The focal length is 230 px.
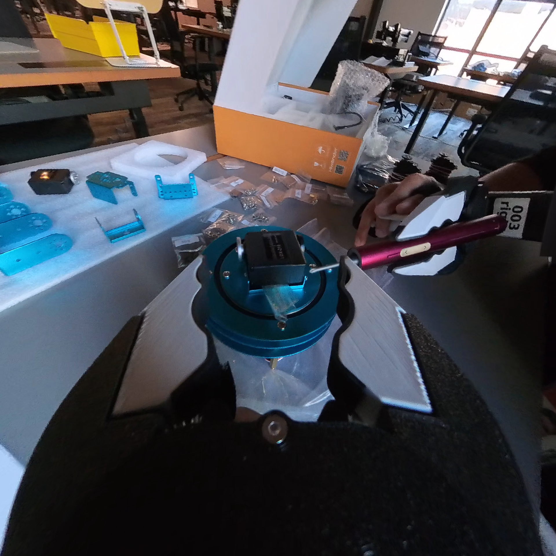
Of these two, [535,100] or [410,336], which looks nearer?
[410,336]

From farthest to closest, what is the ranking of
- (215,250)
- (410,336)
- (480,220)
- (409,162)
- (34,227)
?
1. (409,162)
2. (34,227)
3. (480,220)
4. (215,250)
5. (410,336)

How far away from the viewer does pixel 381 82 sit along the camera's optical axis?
553 millimetres

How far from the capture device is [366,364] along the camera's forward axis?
0.230 feet

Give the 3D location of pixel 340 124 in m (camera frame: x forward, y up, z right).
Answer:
(0.514, 0.338, 0.137)

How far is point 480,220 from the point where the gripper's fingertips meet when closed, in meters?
0.200

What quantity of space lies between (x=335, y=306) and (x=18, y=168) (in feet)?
1.826

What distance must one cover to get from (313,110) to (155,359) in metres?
0.697

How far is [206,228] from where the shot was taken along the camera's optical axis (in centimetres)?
33.2

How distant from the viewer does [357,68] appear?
55.7cm

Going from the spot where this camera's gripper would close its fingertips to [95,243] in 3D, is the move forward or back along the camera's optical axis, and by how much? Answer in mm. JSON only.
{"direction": "forward", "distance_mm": 134}

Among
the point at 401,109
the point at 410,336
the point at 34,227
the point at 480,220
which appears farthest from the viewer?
the point at 401,109

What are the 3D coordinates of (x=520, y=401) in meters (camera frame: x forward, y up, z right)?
(0.215, -0.114, 0.223)

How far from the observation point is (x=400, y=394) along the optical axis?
0.062 m

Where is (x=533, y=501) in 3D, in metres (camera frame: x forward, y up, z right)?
(0.168, -0.161, 0.183)

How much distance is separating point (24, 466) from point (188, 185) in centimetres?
33.3

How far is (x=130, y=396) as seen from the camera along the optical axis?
62 mm

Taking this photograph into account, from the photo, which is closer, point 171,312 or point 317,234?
point 171,312

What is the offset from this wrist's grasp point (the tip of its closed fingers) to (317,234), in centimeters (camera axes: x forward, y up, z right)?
(19.3, 5.0, 5.9)

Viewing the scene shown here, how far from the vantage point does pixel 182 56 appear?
8.838 ft

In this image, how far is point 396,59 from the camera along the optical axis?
2.101 metres

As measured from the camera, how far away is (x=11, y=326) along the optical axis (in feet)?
0.697

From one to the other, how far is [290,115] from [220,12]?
522.9 cm

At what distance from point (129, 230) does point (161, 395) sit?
30.8 cm

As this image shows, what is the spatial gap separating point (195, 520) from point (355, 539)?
2.7cm

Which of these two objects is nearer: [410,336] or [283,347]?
[410,336]

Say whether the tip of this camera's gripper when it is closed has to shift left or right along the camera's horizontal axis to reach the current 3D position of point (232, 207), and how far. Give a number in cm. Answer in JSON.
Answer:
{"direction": "left", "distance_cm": 7.2}
